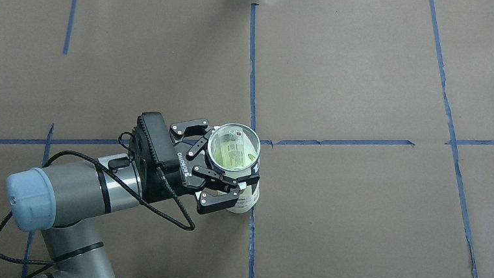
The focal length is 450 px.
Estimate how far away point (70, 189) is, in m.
0.556
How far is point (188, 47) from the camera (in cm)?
97.6
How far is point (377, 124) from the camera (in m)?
0.913
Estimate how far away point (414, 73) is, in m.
0.959
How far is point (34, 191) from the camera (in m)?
0.541
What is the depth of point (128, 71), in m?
0.953
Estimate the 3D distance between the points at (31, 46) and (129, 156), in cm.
57.6
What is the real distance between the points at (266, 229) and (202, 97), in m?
0.313
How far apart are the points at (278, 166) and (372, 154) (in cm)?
18.6
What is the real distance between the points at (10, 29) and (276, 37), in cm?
57.9
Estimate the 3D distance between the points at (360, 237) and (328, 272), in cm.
8.9
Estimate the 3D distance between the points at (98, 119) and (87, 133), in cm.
3.7
